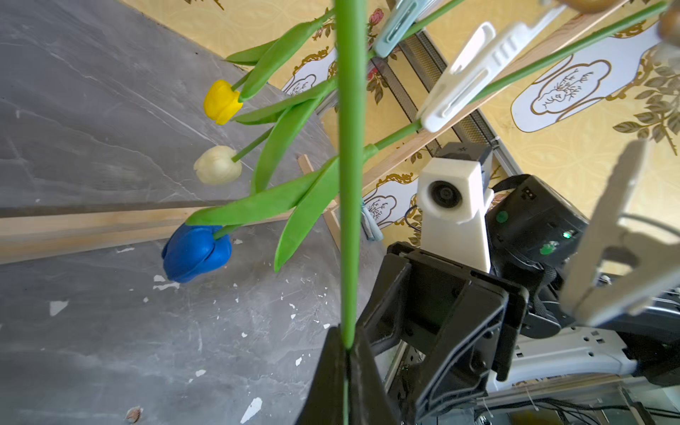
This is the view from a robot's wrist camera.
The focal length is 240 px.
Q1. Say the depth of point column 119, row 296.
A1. 20.7 cm.

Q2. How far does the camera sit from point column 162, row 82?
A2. 36.1 cm.

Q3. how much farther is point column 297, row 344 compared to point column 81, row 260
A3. 12.5 cm.

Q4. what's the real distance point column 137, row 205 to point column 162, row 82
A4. 21.3 cm.

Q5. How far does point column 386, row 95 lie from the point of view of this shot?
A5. 79.4 cm.

